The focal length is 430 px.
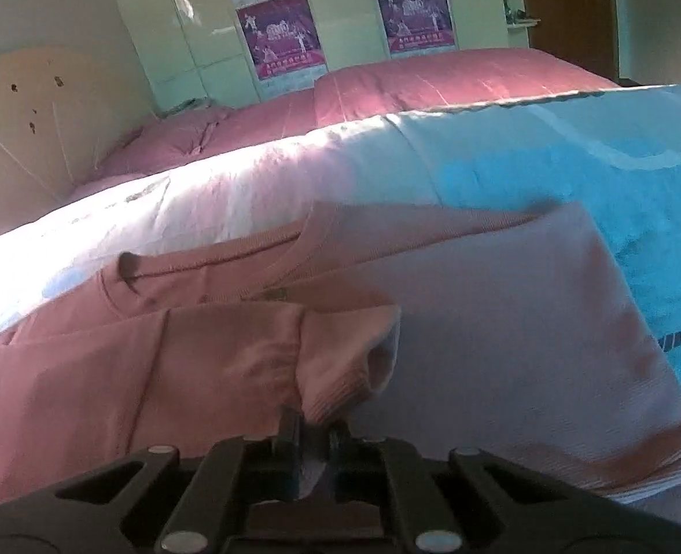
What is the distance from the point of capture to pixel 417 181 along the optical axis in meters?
0.34

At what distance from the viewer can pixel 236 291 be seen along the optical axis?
28.2 cm

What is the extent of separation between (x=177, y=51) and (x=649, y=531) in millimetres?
2635

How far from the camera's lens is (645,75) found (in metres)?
2.54

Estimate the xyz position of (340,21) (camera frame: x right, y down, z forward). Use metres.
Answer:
(0.019, -1.449, 2.129)

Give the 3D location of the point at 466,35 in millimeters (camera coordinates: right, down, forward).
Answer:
(769, -1472, 2240)

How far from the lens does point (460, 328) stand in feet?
0.71

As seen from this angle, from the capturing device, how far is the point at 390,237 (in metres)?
0.29

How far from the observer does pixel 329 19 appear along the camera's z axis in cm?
211.8

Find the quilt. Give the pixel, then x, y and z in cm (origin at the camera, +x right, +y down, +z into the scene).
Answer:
[613, 168], at (23.0, -9.7, 30.4)

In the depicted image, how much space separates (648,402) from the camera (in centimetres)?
15.4

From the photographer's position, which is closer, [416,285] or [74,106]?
[416,285]

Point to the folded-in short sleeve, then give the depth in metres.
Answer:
[341,364], 0.151 metres

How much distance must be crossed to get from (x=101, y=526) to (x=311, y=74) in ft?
8.37

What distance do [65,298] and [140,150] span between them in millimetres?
1434

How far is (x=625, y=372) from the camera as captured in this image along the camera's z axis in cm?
17.0

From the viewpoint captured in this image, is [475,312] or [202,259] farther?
[202,259]

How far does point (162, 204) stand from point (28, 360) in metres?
0.21

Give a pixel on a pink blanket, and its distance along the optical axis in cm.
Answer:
(411, 87), 129.8 cm

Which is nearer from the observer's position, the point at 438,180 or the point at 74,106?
the point at 438,180
